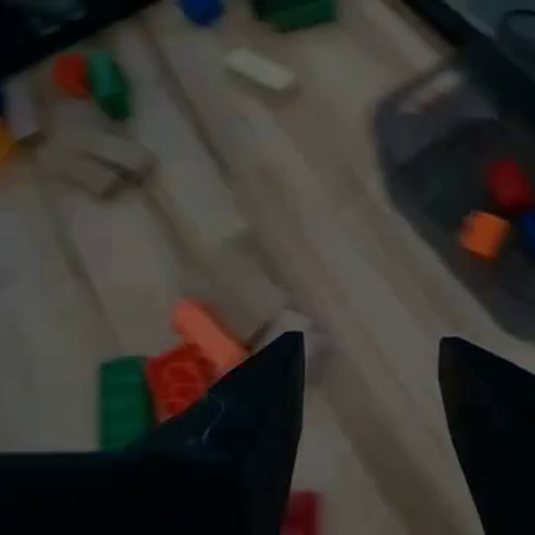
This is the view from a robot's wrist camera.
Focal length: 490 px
**Of two statements, 'the small red cube brick at (508,183) is left of the centre' and 'the small red cube brick at (508,183) is right of the centre', which is true, the first or the second?
1. the first 2. the second**
2

**If someone wants the gripper to touch the orange brick at (484,230), which way, left or right, should they move it in the camera's view?
1. left 2. right**
2

